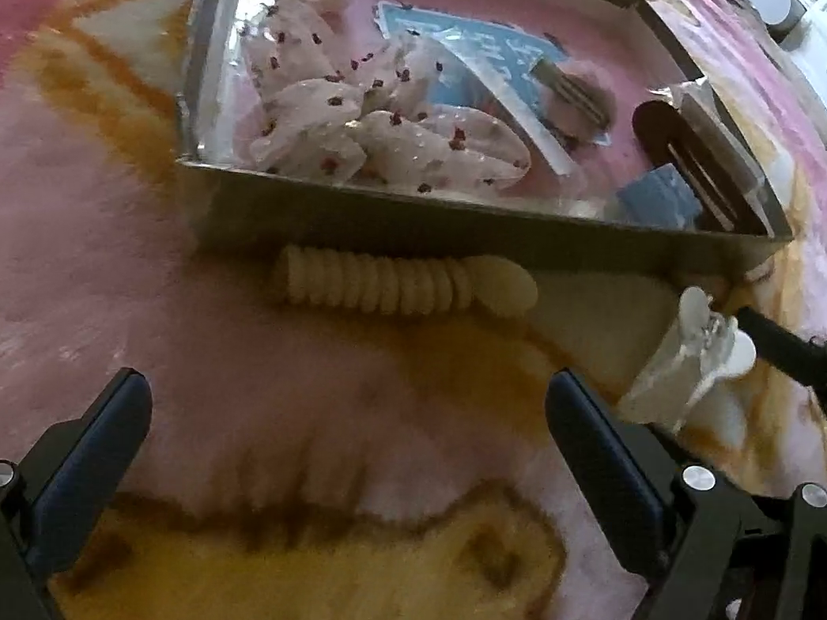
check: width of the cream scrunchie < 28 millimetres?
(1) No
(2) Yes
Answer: 2
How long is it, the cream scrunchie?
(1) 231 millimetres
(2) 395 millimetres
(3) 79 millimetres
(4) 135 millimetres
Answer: 3
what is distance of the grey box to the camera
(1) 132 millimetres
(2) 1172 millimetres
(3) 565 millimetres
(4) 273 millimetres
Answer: 1
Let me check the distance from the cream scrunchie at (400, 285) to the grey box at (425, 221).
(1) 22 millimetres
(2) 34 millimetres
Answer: 1
